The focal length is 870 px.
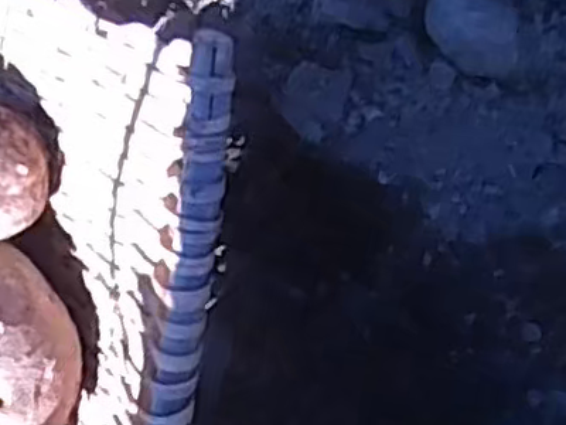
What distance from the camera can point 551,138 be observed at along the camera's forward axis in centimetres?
34.3

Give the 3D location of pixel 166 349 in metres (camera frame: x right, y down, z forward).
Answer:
(-0.044, 0.052, 0.338)

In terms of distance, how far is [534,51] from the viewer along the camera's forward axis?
327mm

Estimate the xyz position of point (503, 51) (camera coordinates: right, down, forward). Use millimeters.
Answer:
(84, -61, 326)

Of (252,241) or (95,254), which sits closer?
(95,254)

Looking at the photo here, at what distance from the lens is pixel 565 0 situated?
324mm

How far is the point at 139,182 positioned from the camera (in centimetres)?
37.5

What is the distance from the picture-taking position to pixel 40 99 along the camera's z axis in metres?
0.392

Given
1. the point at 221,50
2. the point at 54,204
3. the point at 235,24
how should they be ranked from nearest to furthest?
the point at 221,50, the point at 235,24, the point at 54,204

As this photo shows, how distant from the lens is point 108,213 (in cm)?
39.1

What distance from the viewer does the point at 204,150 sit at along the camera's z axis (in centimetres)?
33.1

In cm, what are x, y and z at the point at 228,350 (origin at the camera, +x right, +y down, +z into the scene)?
(-2.7, 7.0, 45.1)

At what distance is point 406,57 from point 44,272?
0.634ft

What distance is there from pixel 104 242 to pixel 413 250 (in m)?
0.139

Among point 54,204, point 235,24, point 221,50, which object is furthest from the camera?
point 54,204

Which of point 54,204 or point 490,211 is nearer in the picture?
point 490,211

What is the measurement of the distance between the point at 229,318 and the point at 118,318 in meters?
0.067

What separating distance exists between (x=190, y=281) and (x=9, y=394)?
0.092 m

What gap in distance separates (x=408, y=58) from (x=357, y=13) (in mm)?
27

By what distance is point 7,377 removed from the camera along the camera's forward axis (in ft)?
1.198

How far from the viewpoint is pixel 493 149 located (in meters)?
0.348

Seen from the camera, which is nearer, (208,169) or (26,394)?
(208,169)

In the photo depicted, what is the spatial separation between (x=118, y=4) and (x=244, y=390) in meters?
0.198
